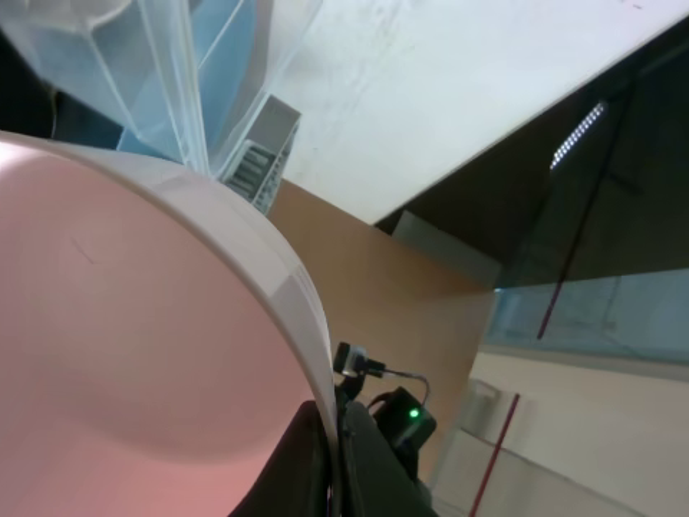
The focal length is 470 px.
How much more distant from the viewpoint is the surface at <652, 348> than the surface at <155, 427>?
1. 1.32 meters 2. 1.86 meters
2
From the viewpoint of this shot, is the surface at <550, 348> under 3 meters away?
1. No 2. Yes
2
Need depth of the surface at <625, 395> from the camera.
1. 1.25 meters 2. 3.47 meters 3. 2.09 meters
3
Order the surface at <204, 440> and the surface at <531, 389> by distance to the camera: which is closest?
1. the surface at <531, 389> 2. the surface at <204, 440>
2
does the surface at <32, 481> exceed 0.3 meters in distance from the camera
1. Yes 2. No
2
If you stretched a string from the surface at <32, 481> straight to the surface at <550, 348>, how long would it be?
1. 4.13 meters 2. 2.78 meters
2
